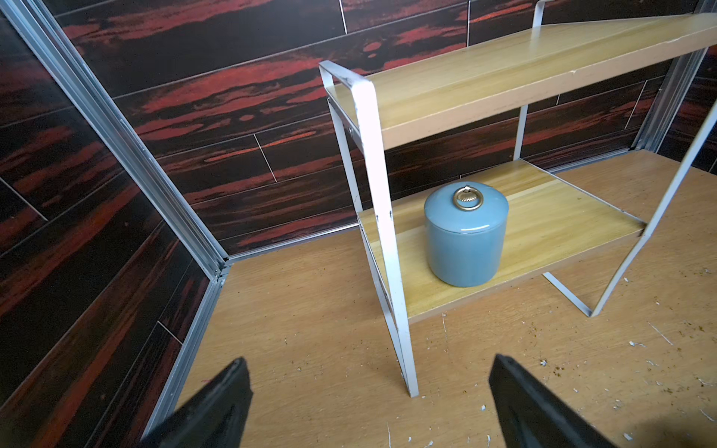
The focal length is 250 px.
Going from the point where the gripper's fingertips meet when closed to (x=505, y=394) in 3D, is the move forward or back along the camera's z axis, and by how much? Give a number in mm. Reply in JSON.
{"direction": "back", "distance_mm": 17}

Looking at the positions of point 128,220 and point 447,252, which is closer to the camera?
point 447,252

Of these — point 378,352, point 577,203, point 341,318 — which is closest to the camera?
point 577,203

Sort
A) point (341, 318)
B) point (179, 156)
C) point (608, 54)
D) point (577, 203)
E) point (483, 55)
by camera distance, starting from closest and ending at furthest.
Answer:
point (608, 54)
point (483, 55)
point (577, 203)
point (341, 318)
point (179, 156)

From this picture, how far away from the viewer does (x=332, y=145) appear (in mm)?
546

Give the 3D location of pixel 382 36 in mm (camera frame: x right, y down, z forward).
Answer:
(26, -318, 447)

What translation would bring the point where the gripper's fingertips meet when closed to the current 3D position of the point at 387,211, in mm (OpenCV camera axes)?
(13, -60, 72)

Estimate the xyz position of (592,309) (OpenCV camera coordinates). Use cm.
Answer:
(33.3, 11.4, 37.3)

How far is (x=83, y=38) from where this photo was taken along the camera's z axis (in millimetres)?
390

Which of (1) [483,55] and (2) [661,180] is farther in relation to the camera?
(2) [661,180]

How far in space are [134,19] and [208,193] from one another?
0.289m

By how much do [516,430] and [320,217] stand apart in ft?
1.991

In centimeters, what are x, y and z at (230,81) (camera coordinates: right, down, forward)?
(-24.5, -24.3, 44.9)

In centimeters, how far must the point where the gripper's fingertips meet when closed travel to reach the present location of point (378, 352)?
32.7

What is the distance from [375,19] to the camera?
432mm

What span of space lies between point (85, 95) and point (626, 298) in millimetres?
908

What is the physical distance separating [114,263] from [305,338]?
13.59 inches

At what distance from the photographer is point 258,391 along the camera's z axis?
0.388 m

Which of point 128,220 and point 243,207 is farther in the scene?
point 243,207

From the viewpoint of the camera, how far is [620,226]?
276 mm

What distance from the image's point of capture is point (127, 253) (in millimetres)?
452

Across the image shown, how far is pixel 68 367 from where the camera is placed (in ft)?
1.120

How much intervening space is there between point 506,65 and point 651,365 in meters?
0.388

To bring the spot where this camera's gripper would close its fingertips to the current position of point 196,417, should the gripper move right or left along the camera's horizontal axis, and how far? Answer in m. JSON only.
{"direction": "left", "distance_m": 0.049}

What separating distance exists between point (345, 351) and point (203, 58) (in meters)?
0.516

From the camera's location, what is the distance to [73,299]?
1.190 feet

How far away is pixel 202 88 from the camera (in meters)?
0.449
